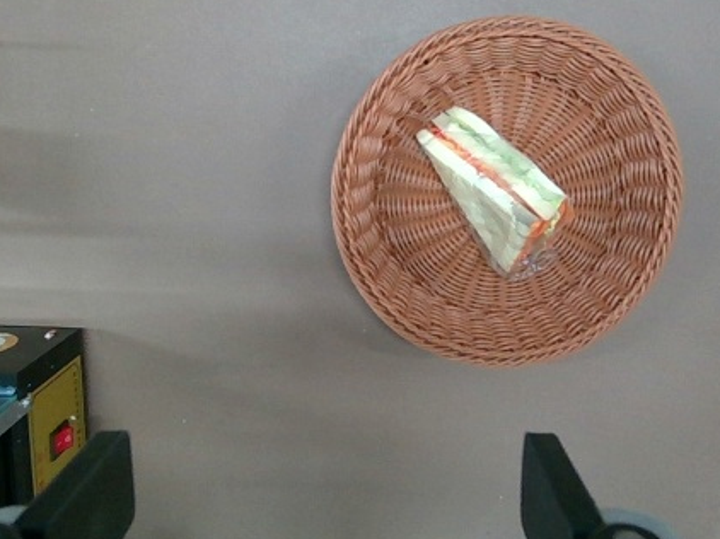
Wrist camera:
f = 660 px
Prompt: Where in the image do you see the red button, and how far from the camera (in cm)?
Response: (63, 440), 60.5cm

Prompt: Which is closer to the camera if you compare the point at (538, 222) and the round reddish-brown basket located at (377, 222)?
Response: the point at (538, 222)

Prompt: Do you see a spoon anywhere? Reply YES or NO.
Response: NO

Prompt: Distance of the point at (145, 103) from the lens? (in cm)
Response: about 59.2cm

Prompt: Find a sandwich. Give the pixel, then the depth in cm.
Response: (493, 188), 49.4cm

